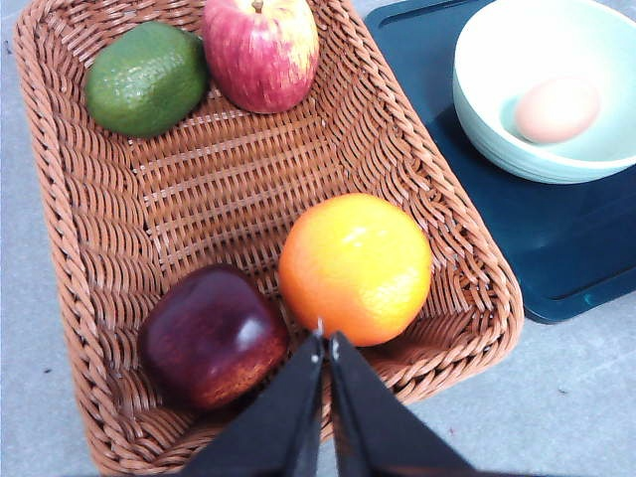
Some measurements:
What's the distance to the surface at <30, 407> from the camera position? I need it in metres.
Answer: 0.239 m
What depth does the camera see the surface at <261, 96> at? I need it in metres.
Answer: 0.278 m
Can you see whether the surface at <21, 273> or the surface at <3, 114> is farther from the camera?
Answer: the surface at <3, 114>
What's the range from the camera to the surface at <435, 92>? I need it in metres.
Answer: 0.341 m
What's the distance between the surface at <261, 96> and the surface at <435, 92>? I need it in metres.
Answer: 0.138 m
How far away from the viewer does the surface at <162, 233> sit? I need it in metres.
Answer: 0.270 m
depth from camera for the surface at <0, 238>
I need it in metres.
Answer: 0.278 m
